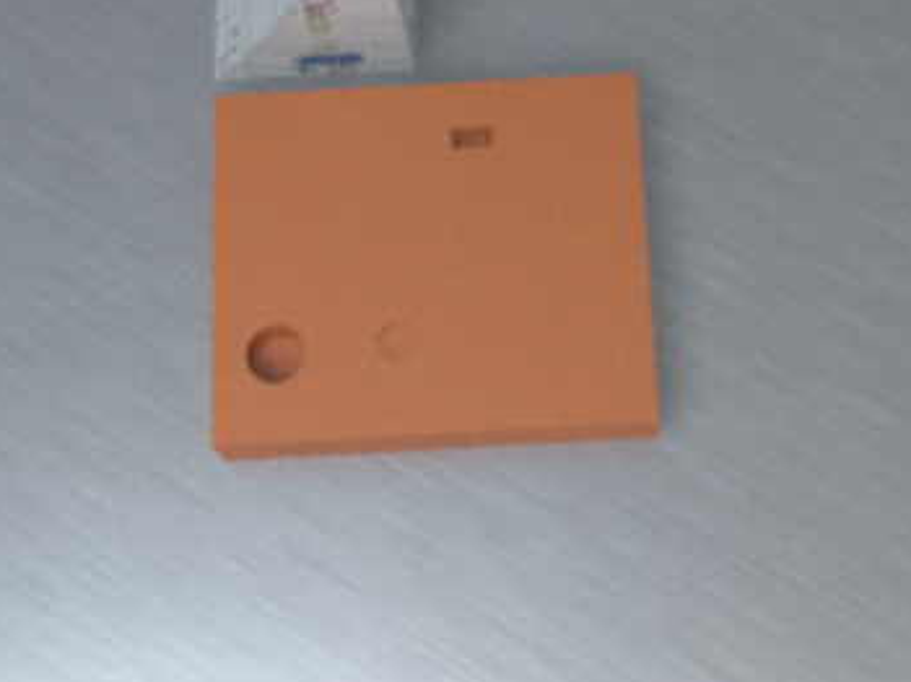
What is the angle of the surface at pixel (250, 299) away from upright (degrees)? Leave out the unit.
90
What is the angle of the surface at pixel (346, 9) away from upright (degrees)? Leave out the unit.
0
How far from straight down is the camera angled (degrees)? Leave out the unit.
15
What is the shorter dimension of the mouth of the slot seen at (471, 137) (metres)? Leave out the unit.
0.01
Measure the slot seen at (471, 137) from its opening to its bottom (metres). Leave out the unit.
0.01
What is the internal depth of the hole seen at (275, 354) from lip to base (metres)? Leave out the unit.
0.02
